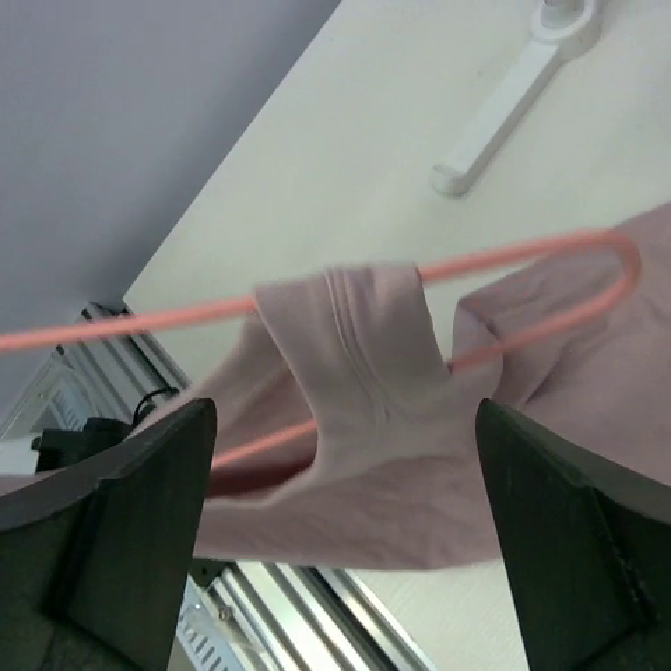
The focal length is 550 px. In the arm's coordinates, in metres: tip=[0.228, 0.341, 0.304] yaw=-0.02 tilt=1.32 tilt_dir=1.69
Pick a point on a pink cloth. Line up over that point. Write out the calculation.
Pink cloth: pixel (663, 385)
Spot straight below the gripper: (549, 514)
Error right in the picture ≈ 0.088 m
Error up in the picture ≈ 0.080 m
Picture right, in the arm's axes = (cos(yaw), sin(yaw)) = (cos(-0.02), sin(-0.02)) = (1.000, -0.020)
Picture up, in the arm's axes = (-sin(yaw), cos(yaw)) = (0.020, 1.000)
Move = error right × picture right + error up × picture up = 0.088 × (1.000, -0.020) + 0.080 × (0.020, 1.000) = (0.090, 0.078) m
Goal = tip + move = (0.228, 0.341) + (0.090, 0.078) = (0.318, 0.419) m
Length of the move = √(0.090² + 0.078²) = 0.119 m
Lined up before moving (within 0.02 m)? 0.119 ≥ 0.02, so no
